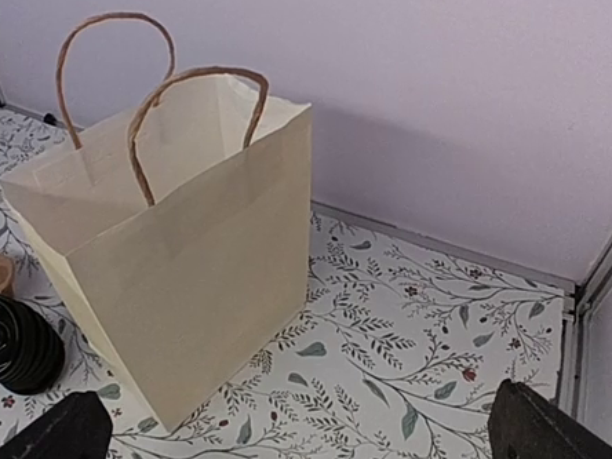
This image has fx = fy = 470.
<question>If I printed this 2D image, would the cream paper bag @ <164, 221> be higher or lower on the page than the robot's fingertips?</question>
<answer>In the 2D image, the cream paper bag @ <164, 221> appears higher than the robot's fingertips.</answer>
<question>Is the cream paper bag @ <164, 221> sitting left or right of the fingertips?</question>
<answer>It's left for the cream paper bag @ <164, 221>.</answer>
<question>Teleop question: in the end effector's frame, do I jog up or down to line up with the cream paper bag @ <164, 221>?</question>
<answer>Move down.</answer>
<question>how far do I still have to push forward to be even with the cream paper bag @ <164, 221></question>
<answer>Something like 181 millimetres.</answer>
